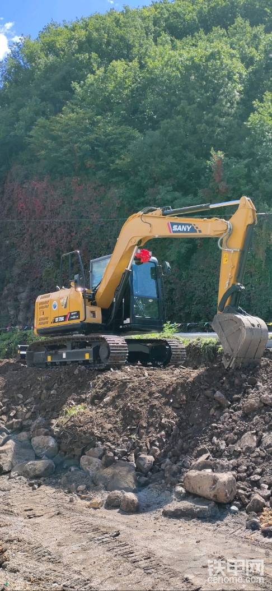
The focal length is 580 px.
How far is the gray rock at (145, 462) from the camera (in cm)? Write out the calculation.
Opposite edges: (144, 454), (144, 474)
Actual span ≈ 27.4 cm
Span in pixels = 474 - 454 = 20 px
Depth = focal length × actual span / span in pixels = 580 × 27.4 / 20 = 794.6 cm
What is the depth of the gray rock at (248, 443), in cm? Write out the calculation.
Opposite edges: (249, 432), (249, 453)
Actual span ≈ 27.0 cm
Span in pixels = 453 - 432 = 21 px
Depth = focal length × actual span / span in pixels = 580 × 27.0 / 21 = 745.7 cm
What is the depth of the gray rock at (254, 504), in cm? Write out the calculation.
Opposite edges: (256, 493), (256, 513)
Actual span ≈ 22.7 cm
Span in pixels = 513 - 493 = 20 px
Depth = focal length × actual span / span in pixels = 580 × 22.7 / 20 = 658.3 cm
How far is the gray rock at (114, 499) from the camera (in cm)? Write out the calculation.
Opposite edges: (113, 490), (113, 509)
Actual span ≈ 23.0 cm
Span in pixels = 509 - 490 = 19 px
Depth = focal length × actual span / span in pixels = 580 × 23.0 / 19 = 702.1 cm
